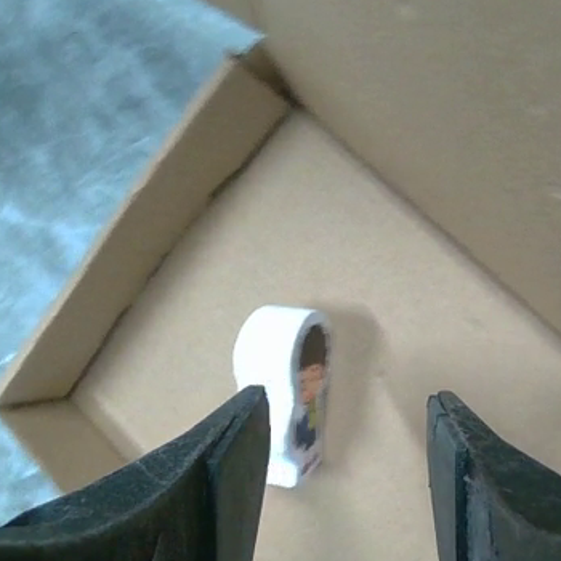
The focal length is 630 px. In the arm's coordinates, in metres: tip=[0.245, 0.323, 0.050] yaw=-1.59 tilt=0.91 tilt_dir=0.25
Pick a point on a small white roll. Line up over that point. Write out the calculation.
Small white roll: pixel (284, 343)
Where the gripper would land: (406, 378)
Error right in the picture ≈ -0.025 m
Error up in the picture ≈ 0.012 m
Picture right, in the arm's axes = (cos(yaw), sin(yaw)) = (cos(-1.59), sin(-1.59)) = (-0.019, -1.000)
Picture up, in the arm's axes = (-sin(yaw), cos(yaw)) = (1.000, -0.019)
Move = error right × picture right + error up × picture up = -0.025 × (-0.019, -1.000) + 0.012 × (1.000, -0.019) = (0.012, 0.025) m
Goal = tip + move = (0.245, 0.323) + (0.012, 0.025) = (0.257, 0.348) m
Length of the move = √(0.012² + 0.025²) = 0.028 m
Lined up before moving (within 0.02 m)? 0.028 ≥ 0.02, so no
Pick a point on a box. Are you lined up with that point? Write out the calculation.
Box: pixel (255, 212)
Where the gripper would land: (406, 378)
Error right in the picture ≈ -0.050 m
Error up in the picture ≈ 0.051 m
Picture right, in the arm's axes = (cos(yaw), sin(yaw)) = (cos(-1.59), sin(-1.59)) = (-0.019, -1.000)
Picture up, in the arm's axes = (-sin(yaw), cos(yaw)) = (1.000, -0.019)
Move = error right × picture right + error up × picture up = -0.050 × (-0.019, -1.000) + 0.051 × (1.000, -0.019) = (0.052, 0.049) m
Goal = tip + move = (0.245, 0.323) + (0.052, 0.049) = (0.297, 0.372) m
Length of the move = √(0.052² + 0.049²) = 0.071 m
Lined up (within 0.02 m)? 0.071 ≥ 0.02, so no
